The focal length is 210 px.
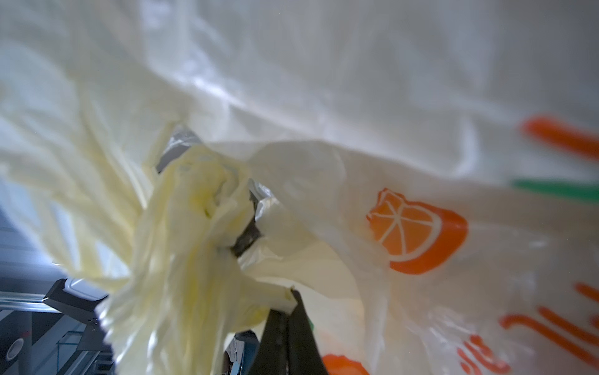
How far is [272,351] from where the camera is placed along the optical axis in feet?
0.20

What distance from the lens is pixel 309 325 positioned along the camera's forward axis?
2.83 inches

